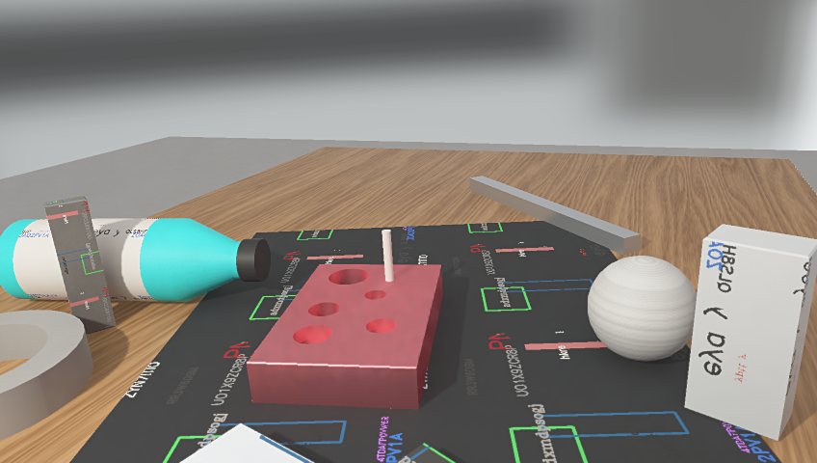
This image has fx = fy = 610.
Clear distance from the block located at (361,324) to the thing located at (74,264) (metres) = 0.129 metres
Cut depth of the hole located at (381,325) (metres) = 0.006 metres
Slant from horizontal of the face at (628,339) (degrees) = 78 deg
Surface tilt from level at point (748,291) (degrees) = 90 deg
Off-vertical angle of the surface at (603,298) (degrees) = 25 deg
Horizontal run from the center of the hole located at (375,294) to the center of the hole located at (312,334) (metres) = 0.057 metres
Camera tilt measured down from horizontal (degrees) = 19 deg
